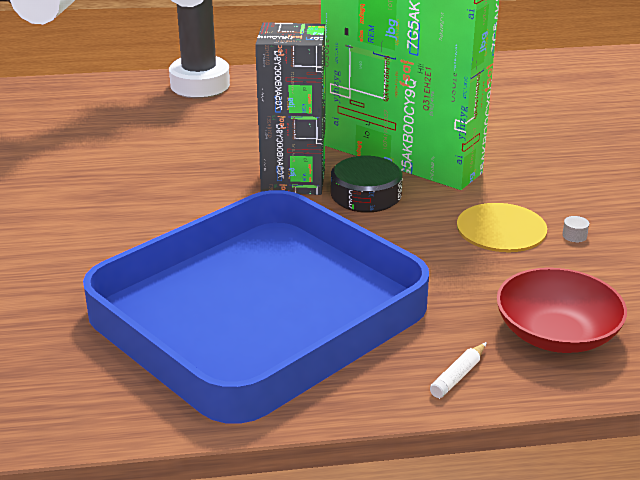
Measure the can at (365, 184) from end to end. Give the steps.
Physical span ~ 8.2 cm
Edge pixels: (331, 184), (401, 184)
Span in the image = 401 - 331 = 70 px
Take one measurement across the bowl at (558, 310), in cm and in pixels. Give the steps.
Physical span ~ 12.2 cm
Edge pixels: (499, 310), (626, 310)
Span in the image = 626 - 499 = 127 px
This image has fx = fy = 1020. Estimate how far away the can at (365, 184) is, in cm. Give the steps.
Depth = focal length * physical span / span in the image = 1020 * 8.2 / 70 = 119.5 cm
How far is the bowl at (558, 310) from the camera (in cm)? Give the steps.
Depth = focal length * physical span / span in the image = 1020 * 12.2 / 127 = 98.0 cm
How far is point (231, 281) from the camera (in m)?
1.063
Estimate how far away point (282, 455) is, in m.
0.866
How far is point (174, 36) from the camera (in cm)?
409.0
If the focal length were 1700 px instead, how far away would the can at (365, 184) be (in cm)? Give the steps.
Depth = focal length * physical span / span in the image = 1700 * 8.2 / 70 = 199.1 cm
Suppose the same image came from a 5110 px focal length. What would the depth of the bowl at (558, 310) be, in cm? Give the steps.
Depth = focal length * physical span / span in the image = 5110 * 12.2 / 127 = 490.9 cm
